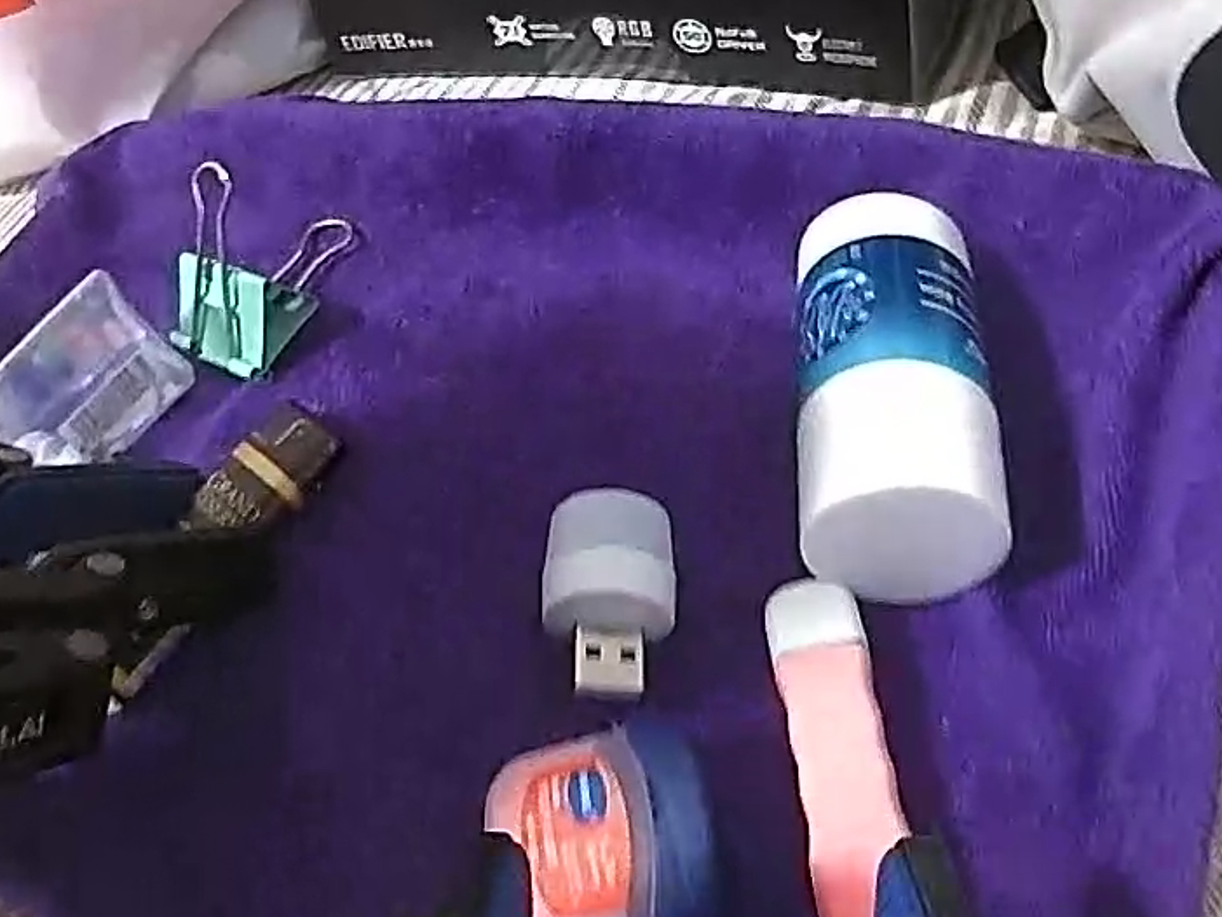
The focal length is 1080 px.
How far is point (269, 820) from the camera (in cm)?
18.9
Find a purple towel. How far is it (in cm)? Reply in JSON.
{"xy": [560, 305], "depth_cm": 24.8}
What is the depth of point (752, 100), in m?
0.294
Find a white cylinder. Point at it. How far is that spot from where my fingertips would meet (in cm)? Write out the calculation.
Where the fingertips would meet: at (712, 888), depth ≈ 12.9 cm
White cylinder: at (900, 433), depth ≈ 17.0 cm
Ahead = object depth − fingertip depth = 17.0 − 12.9 = 4.1 cm
Right of the fingertips ≈ 3.0 cm
Down from the fingertips ≈ -6.2 cm
Distance = √(ahead² + right² + down²) = √(4.1² + 3.0² + (-6.2)²) = 8.0 cm
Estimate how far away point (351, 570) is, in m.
0.217
